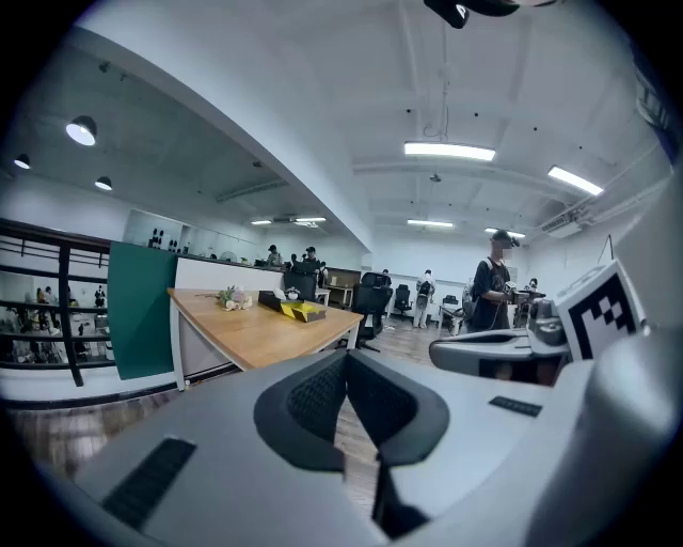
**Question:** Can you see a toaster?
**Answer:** nope

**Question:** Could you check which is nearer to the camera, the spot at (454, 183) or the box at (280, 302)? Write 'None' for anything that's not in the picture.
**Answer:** the box at (280, 302)

